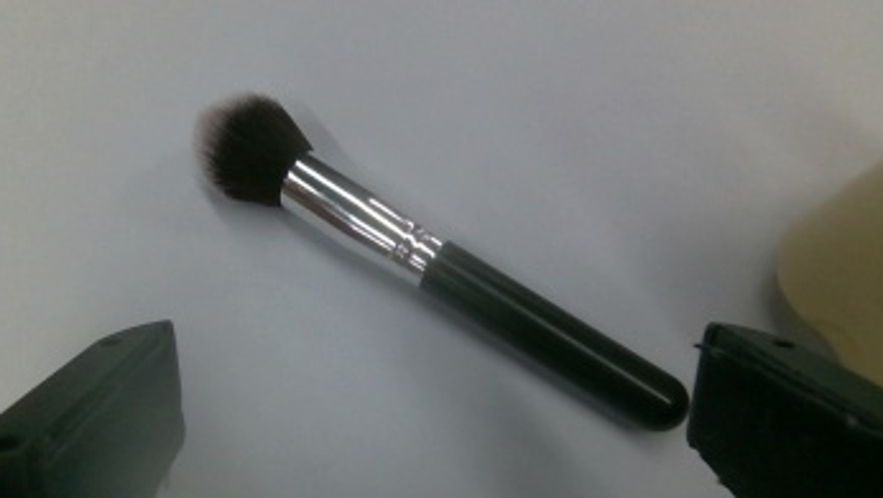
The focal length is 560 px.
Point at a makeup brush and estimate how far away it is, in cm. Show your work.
Pixel: (264, 167)
Edges: (203, 115), (654, 428)
Size in pixels = sqrt((654 - 203)**2 + (428 - 115)**2) = 549 px
Actual size ~ 15.6 cm
Distance = focal length * actual size / size in pixels = 560 * 15.6 / 549 = 15.9 cm
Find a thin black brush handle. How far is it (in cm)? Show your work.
Pixel: (646, 397)
Edges: (542, 364), (570, 318)
Size in pixels = sqrt((570 - 542)**2 + (364 - 318)**2) = 54 px
Actual size ~ 1.5 cm
Distance = focal length * actual size / size in pixels = 560 * 1.5 / 54 = 15.6 cm
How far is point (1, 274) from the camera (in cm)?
18.4
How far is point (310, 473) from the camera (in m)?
0.16
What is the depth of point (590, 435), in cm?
15.6
